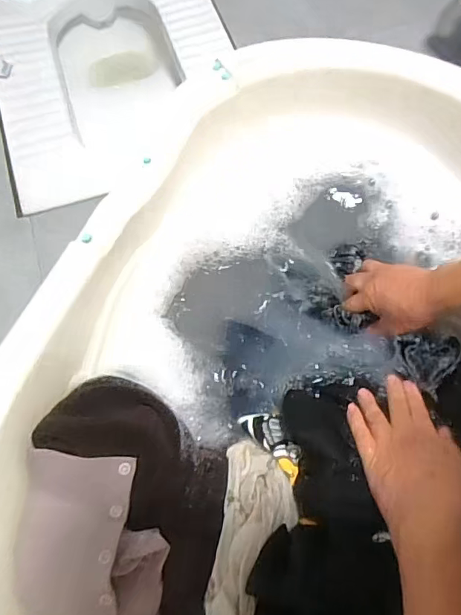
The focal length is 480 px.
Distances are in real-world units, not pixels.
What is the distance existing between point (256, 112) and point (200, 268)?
0.676ft

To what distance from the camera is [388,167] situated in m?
0.611

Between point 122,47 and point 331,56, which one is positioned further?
point 122,47

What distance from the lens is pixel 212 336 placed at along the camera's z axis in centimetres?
56.7

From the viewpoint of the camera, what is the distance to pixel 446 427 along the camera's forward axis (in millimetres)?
471

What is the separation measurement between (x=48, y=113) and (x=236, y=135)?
0.440 meters

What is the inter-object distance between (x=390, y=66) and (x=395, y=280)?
0.282 meters

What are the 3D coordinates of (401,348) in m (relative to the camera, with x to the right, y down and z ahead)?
(0.195, 0.045, 0.521)

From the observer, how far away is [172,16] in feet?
3.118

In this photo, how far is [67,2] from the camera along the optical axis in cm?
102.7

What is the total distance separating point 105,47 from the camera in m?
1.113

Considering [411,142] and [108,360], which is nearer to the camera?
[108,360]

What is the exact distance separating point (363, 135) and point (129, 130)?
43.8 centimetres

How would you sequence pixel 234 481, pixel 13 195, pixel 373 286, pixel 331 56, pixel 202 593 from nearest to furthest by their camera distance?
pixel 202 593, pixel 234 481, pixel 373 286, pixel 331 56, pixel 13 195

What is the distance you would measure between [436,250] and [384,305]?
13.9cm

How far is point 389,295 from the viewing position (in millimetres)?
501

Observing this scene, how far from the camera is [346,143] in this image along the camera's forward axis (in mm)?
613

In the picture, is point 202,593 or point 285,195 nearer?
point 202,593

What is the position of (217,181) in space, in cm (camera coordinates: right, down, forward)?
(-1.2, -16.0, 59.9)

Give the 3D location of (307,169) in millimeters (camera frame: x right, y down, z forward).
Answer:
(107, -186, 625)

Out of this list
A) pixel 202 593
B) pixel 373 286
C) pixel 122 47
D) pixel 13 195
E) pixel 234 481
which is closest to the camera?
pixel 202 593

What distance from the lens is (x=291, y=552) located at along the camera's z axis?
41.2cm

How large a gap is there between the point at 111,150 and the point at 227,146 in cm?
30.8
